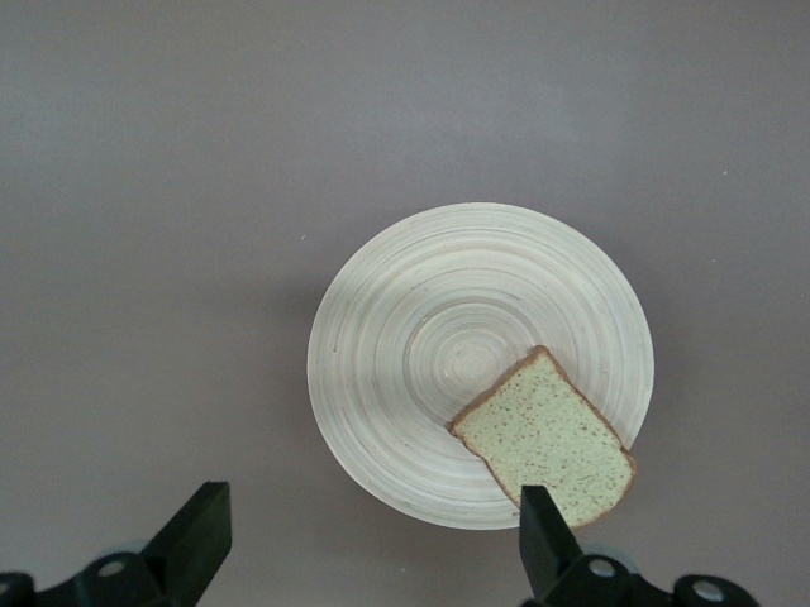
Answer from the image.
So if the plate at pixel <448, 296> were to go to where the bread at pixel <535, 430> is, what's that move in the camera's left/right, up/down and forward/back? Answer in cm.
Answer:
right: 7.6cm, then down: 11.8cm, then back: 1.0cm
Quick one: the bread wider than 28cm? Answer yes or no.
Answer:
no
